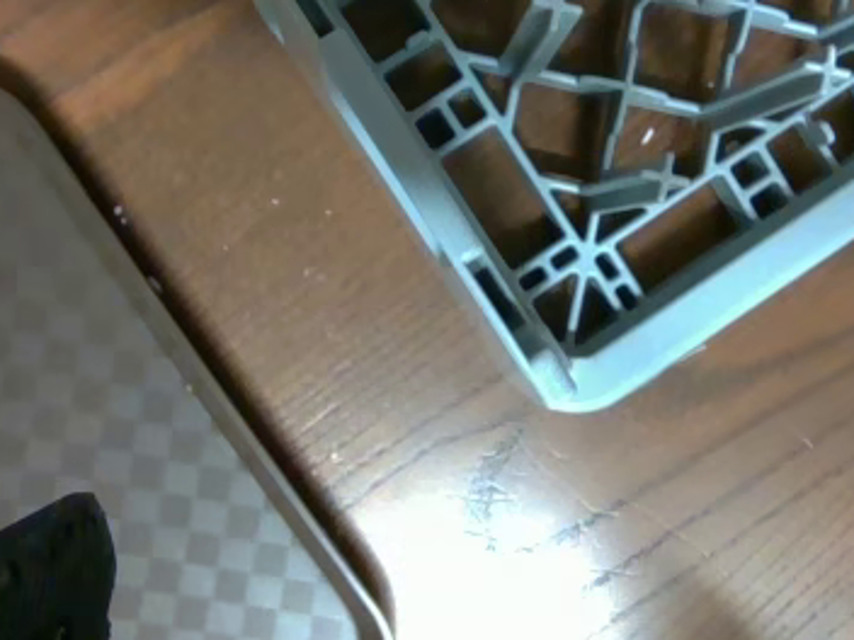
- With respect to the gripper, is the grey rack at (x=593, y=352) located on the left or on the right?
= right
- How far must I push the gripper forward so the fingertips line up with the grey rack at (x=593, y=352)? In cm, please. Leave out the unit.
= 16.6
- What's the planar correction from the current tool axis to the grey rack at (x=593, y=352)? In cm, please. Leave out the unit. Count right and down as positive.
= 4.0, 6.7
